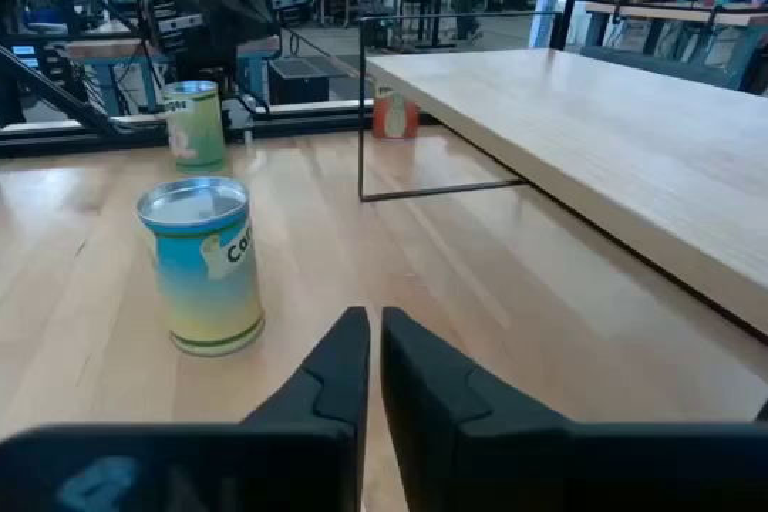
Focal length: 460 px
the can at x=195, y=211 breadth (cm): 6
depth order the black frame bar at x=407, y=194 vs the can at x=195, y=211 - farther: black frame bar
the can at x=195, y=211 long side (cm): 12
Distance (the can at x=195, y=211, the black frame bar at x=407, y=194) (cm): 29
